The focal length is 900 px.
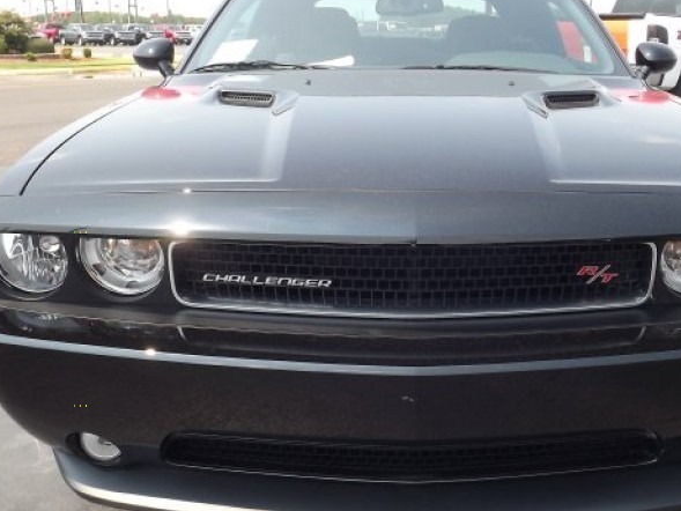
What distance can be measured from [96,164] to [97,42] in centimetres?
7161

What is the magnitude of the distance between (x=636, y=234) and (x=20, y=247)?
4.42 feet

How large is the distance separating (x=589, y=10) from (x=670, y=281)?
2100 millimetres

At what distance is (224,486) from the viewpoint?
202 cm

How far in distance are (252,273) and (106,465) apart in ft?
2.02

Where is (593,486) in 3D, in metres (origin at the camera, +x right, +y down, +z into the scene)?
(0.56, 0.51, 1.96)

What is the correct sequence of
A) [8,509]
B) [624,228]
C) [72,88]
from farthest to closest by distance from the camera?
1. [72,88]
2. [8,509]
3. [624,228]

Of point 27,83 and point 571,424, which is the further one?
point 27,83

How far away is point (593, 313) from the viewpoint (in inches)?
73.9

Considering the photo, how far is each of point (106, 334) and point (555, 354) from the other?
0.95m

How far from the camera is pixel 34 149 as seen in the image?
2.47 metres

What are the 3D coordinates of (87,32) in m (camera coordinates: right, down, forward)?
(-18.95, -16.78, 70.85)

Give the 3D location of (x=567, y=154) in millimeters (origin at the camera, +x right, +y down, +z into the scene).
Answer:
(526, -235, 2060)

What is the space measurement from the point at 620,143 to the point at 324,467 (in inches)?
41.0

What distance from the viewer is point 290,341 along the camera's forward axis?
1.89 metres

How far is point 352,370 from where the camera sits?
1834 mm

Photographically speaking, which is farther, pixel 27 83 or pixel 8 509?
pixel 27 83

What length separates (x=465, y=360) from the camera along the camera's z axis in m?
1.83

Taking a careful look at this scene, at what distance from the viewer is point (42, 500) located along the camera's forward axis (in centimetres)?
275

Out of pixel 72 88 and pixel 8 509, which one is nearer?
pixel 8 509

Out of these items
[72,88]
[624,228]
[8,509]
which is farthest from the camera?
[72,88]

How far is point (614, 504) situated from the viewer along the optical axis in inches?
75.5

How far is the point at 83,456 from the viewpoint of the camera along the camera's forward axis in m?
2.17
